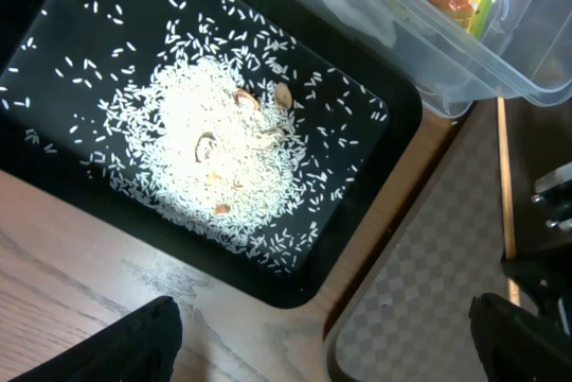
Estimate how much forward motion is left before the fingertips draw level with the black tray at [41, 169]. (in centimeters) About 14.6 centimeters along the axis.
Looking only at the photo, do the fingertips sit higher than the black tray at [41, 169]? No.
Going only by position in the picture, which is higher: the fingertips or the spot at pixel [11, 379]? In the picture, the fingertips appear higher than the spot at pixel [11, 379].
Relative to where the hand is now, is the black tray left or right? Pretty sure it's left.
